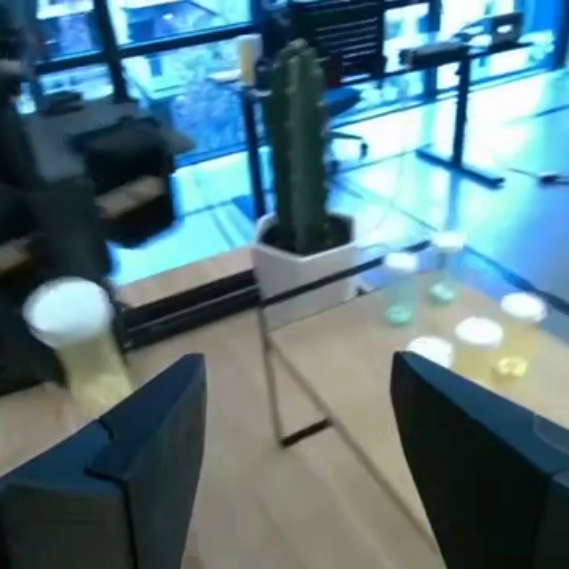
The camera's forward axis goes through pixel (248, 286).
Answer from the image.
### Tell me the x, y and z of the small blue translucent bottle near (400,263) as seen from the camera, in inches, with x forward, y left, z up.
(16.9, -4.7, 0.7)

